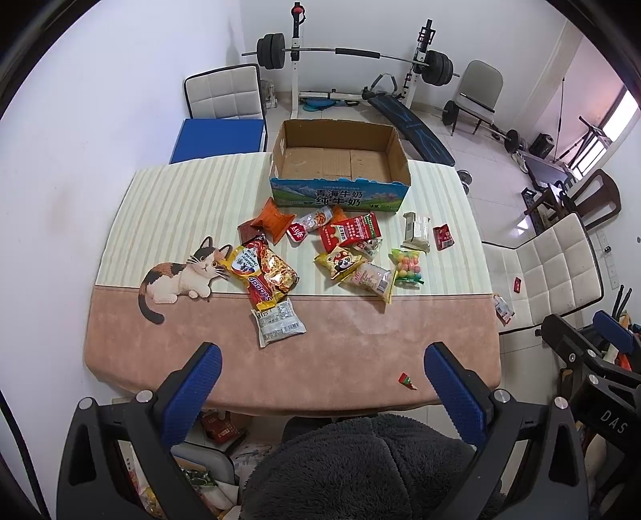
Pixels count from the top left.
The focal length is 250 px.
* **the surface at (164,411) range from camera:** 6.5cm
* **the surface at (460,284) or the surface at (253,427) in front:** The surface at (460,284)
* **camera range to the surface at (376,405):** 44.8cm
* **measured depth of the surface at (502,172):** 163.0cm
* **the surface at (485,121) distance from lens:** 138.7cm
* **true distance the surface at (485,121) to the surface at (243,241):** 207.3cm
